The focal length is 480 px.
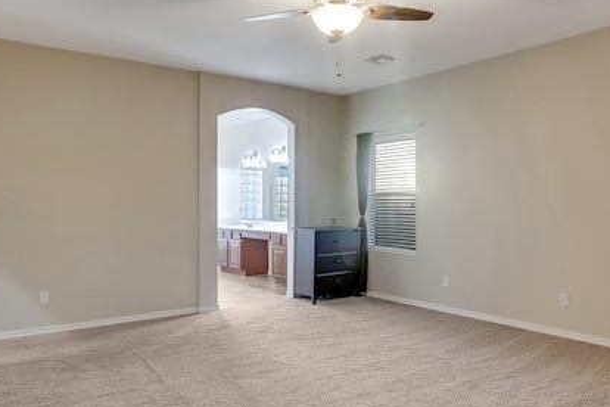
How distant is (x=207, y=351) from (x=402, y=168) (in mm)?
3565

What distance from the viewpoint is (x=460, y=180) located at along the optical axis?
18.4 ft

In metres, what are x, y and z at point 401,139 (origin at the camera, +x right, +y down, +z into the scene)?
(1.30, -0.86, 6.46)

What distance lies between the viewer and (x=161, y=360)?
3982mm

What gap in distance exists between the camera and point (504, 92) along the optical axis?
17.0 feet

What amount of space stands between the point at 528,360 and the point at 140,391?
306 cm

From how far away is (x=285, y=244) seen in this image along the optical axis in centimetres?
802

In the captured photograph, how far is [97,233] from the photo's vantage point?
5.20 meters

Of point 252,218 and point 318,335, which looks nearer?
point 318,335

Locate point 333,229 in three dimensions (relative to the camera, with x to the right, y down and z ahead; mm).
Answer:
(379, 343, 6328)

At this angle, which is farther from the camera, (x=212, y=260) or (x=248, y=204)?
(x=248, y=204)

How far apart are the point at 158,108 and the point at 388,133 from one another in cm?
301

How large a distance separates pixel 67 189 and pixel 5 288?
112 centimetres

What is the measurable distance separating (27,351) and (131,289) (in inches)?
51.3

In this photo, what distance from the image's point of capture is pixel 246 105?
20.4ft

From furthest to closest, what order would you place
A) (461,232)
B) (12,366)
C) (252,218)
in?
(252,218) > (461,232) > (12,366)

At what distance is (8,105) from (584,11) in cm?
530

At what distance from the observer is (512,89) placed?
512 cm

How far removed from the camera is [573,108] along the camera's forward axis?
4.61 metres

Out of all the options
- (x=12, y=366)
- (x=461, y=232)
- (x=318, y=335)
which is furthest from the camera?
(x=461, y=232)

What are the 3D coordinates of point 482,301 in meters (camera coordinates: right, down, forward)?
(1.99, 1.10, 5.35)

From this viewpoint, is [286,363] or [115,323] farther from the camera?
[115,323]

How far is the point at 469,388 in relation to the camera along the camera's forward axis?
3.36 m
